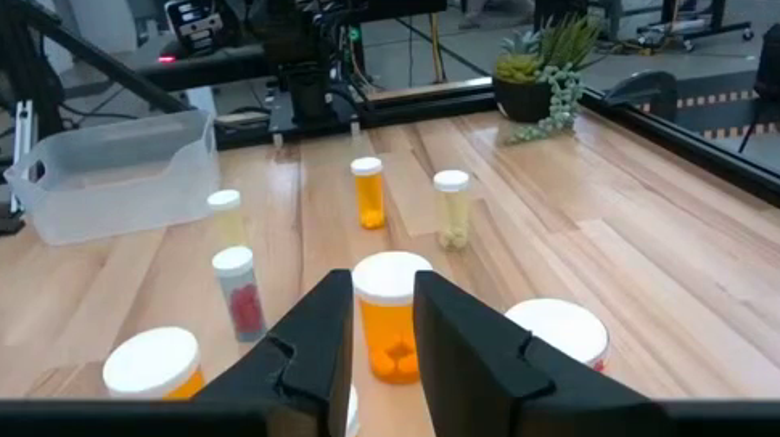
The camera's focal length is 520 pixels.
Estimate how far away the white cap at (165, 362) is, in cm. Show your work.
True span ≈ 4.5 cm
Endpoints: (104, 368), (198, 359)
Span in pixels = √((198 − 104)² + (368 − 359)²) = 94 px
Distance = focal length × true span / span in pixels = 520 × 4.5 / 94 = 24.9 cm
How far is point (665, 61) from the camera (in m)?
4.085
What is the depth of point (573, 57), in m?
0.658
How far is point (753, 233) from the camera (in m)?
0.406
